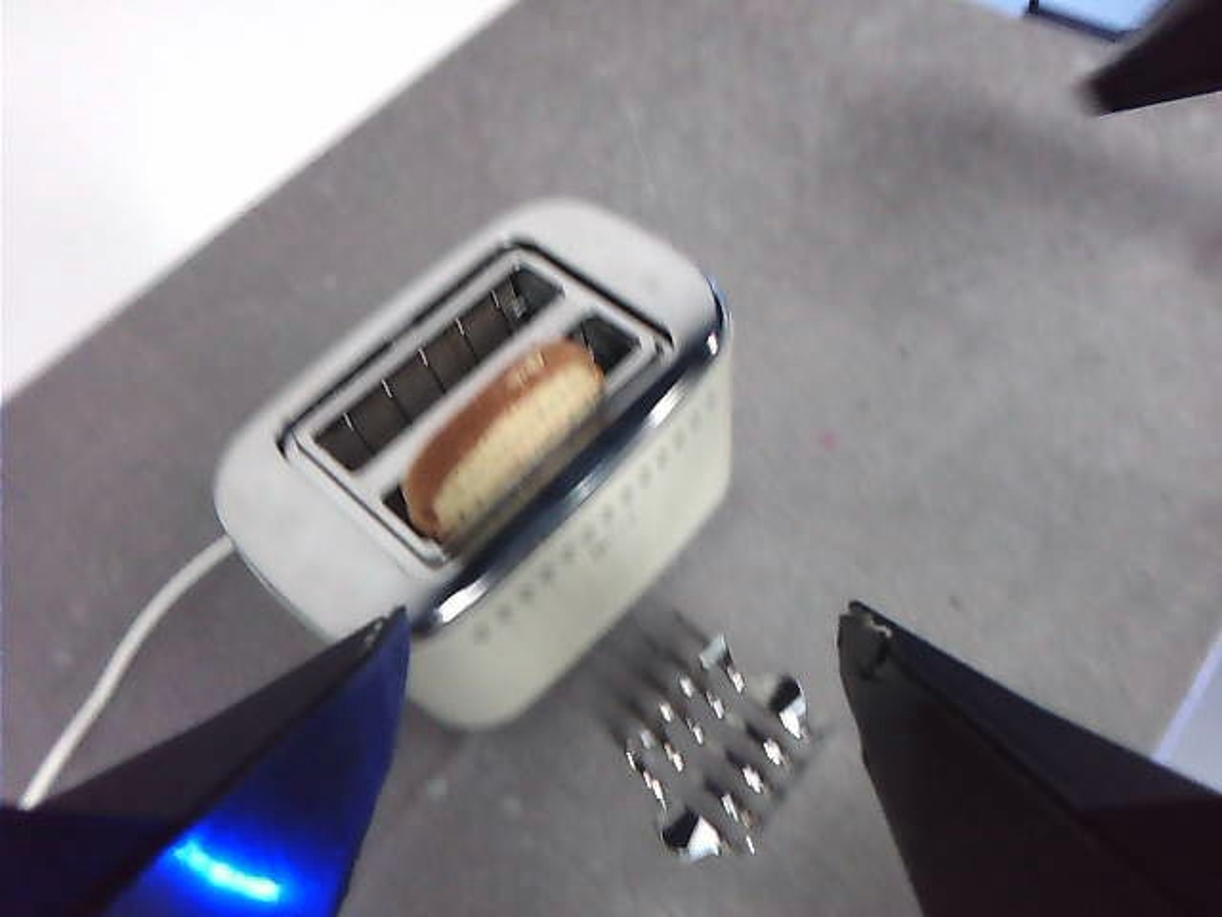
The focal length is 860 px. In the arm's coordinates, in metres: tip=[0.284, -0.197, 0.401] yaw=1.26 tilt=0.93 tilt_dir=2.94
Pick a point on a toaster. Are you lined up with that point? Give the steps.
Toaster: pixel (573, 558)
Going straight down, the gripper lands at: (733, 905)
Offset right in the picture ≈ -0.059 m
Offset up in the picture ≈ 0.132 m
Picture right, in the arm's axes = (cos(yaw), sin(yaw)) = (cos(1.26), sin(1.26)) = (0.306, 0.952)
Picture up, in the arm's axes = (-sin(yaw), cos(yaw)) = (-0.952, 0.306)
Move = offset right * picture right + offset up * picture up = -0.059 * (0.306, 0.952) + 0.132 * (-0.952, 0.306) = (-0.144, -0.016) m
Target = tip + move = (0.284, -0.197) + (-0.144, -0.016) = (0.140, -0.213) m
Distance to move = sqrt((-0.144)^2 + (-0.016)^2) = 0.145 m
Lined up (within 0.02 m)? 0.145 >= 0.02, so no
